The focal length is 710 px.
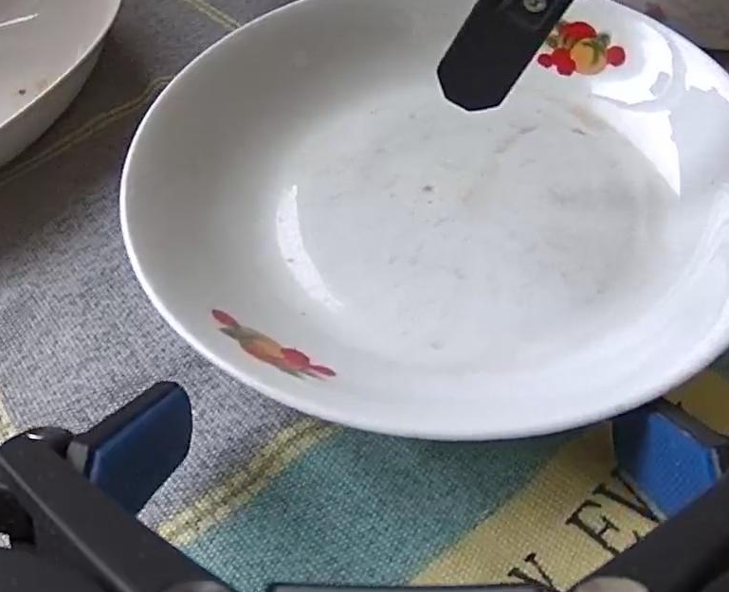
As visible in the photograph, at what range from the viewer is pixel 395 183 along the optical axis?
0.212 m

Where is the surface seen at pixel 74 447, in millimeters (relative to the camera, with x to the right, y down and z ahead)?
(-48, 26, 108)

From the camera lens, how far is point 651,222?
0.193 meters

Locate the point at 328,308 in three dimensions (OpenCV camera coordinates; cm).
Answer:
(-0.9, 0.3, 18.6)

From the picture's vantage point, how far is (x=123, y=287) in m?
0.203

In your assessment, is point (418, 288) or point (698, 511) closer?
point (698, 511)

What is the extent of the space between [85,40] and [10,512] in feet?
0.756

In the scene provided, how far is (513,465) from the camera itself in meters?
0.159

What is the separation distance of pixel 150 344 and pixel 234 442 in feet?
0.132

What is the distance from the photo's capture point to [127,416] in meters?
0.125

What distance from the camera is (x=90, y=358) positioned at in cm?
18.6

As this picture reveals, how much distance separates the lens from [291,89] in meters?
0.230

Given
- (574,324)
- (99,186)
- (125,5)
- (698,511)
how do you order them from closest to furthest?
(698,511) < (574,324) < (99,186) < (125,5)

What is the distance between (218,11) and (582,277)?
0.699 ft

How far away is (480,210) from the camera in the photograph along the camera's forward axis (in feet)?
0.666

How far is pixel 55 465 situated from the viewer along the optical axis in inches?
3.69

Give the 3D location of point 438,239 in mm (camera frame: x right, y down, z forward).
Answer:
(21, -16, 198)

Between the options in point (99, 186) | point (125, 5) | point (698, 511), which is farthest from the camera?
point (125, 5)

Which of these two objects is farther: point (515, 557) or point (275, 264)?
point (275, 264)

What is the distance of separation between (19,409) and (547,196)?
0.537ft

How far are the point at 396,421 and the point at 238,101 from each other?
0.431 feet

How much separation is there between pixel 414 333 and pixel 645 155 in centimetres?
9.8
